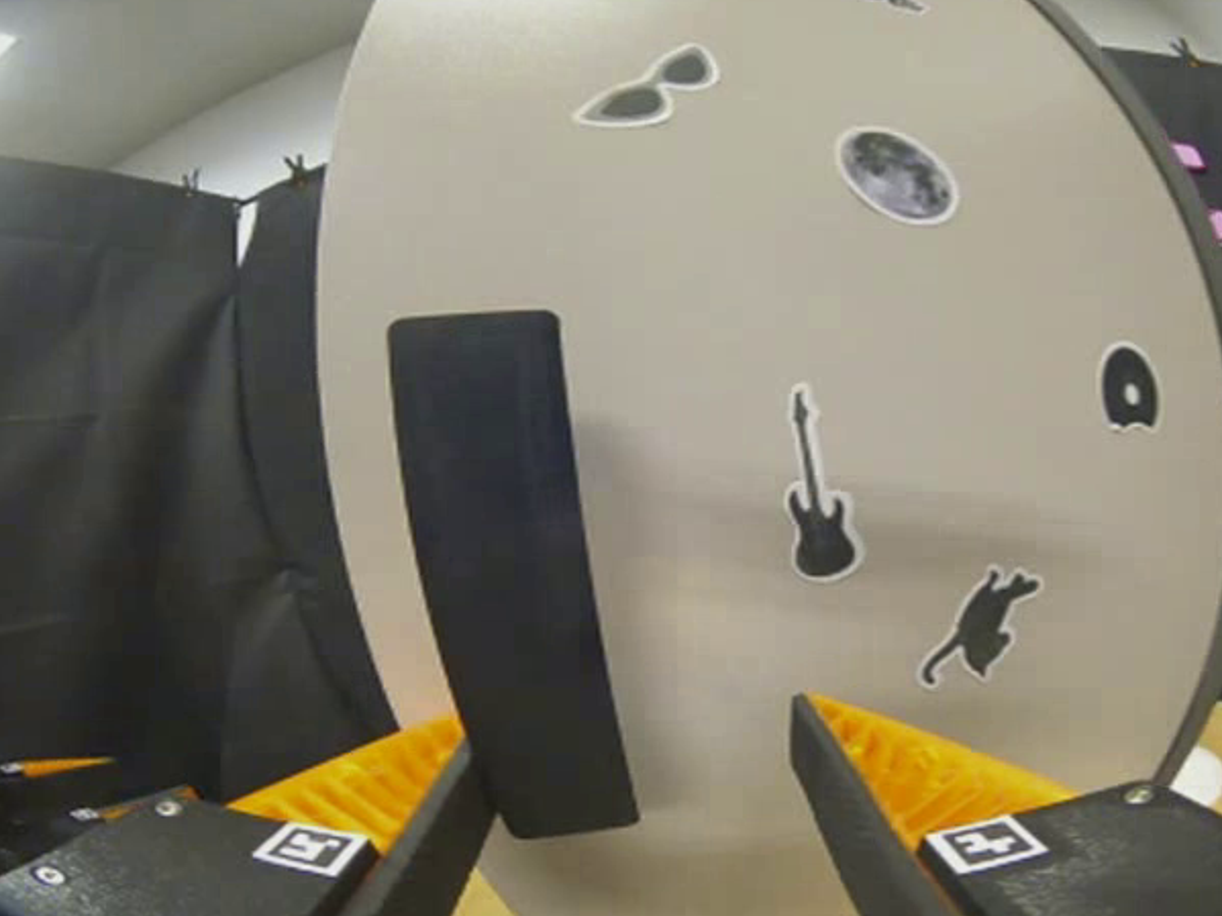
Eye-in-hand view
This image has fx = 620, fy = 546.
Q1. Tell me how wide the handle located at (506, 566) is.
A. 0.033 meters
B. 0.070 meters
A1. A.

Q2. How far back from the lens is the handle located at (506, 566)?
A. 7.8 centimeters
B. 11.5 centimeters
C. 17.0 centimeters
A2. B.

